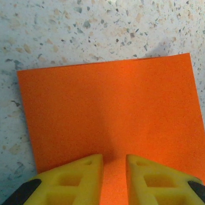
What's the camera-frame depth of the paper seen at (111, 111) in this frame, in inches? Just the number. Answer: 3.6
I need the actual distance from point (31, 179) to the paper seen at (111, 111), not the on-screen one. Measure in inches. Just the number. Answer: 1.9
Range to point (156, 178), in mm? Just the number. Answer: 70
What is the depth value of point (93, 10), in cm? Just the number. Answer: 8.1
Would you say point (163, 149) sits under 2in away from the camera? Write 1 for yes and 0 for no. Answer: 0
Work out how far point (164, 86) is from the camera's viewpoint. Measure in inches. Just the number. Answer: 4.3
